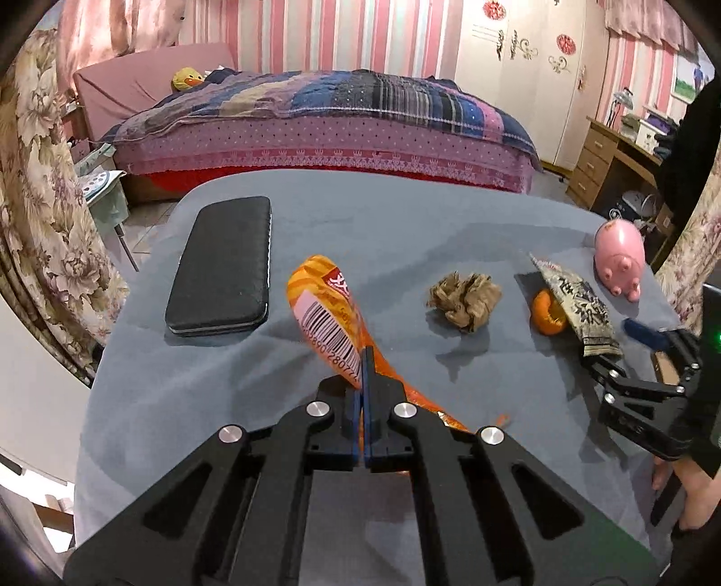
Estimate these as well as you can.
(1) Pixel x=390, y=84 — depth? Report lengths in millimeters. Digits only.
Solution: 992
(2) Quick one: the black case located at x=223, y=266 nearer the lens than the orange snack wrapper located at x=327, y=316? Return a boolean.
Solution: False
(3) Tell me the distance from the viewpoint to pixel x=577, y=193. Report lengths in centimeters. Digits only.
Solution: 164.6
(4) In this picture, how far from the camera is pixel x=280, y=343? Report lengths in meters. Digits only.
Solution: 0.165
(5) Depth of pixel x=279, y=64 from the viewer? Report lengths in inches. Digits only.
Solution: 82.9
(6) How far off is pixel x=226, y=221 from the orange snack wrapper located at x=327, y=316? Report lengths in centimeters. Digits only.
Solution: 19.3
